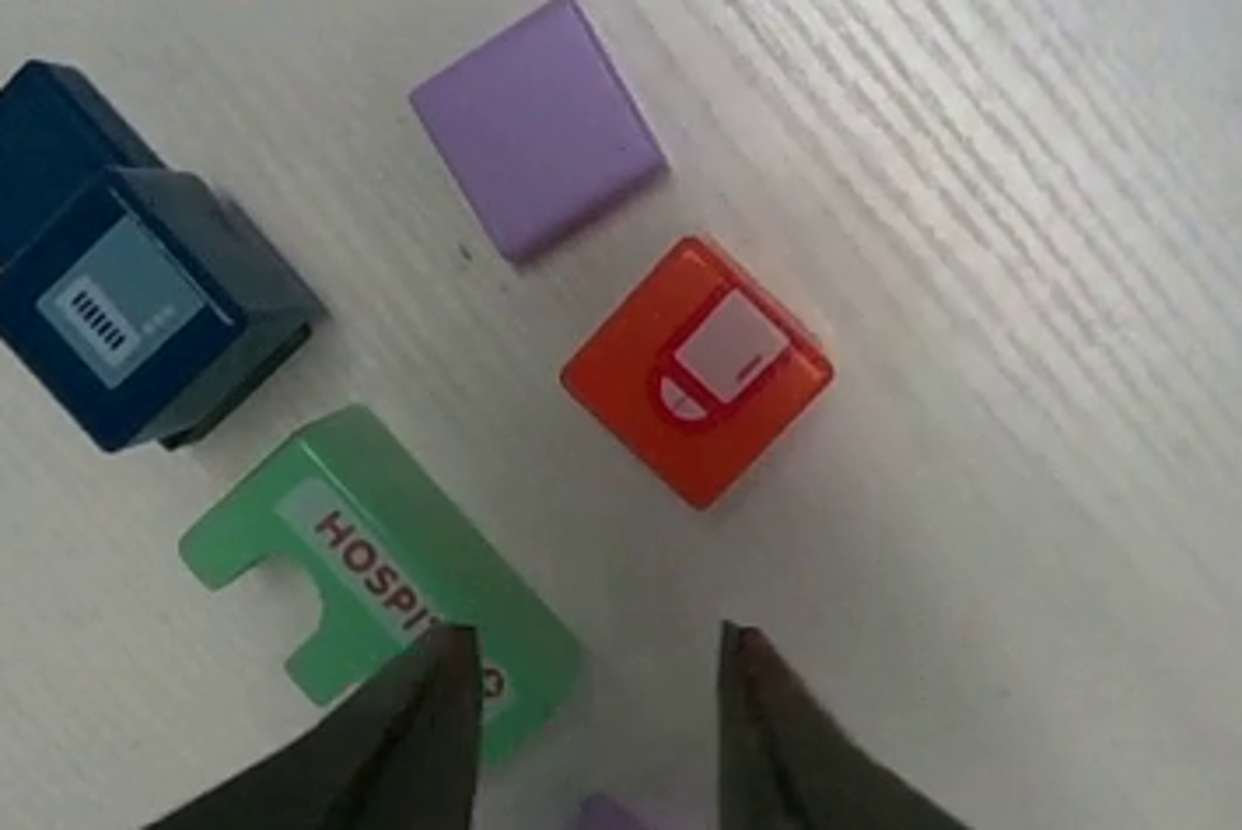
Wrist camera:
Question: camera fixed. does the green block @ [341, 502] move left or right to get centred horizontally?
Answer: right

Question: Would a 5 centimetres gap between the fingers be too small for the red-orange block @ [697, 372]? True or false?
Answer: false

Question: Does the green block @ [341, 502] appear to the left or to the right of the purple block @ [533, 120] in the frame?
Answer: left

Question: For grasp planning: is the width of the purple block @ [533, 120] less than 1.2 centimetres? True or false?
Answer: false

Question: Which side of the image would the green block @ [341, 502] move toward on its way to the red-orange block @ [697, 372], the left or the right?
Answer: right

Question: Assuming the green block @ [341, 502] stays put, should the purple block @ [533, 120] be carried down or up in the picture to reach it?
Answer: down

Question: Which way in the image, up or down, should the robot move the purple block @ [533, 120] to put it at the red-orange block @ [697, 372]?
Answer: down

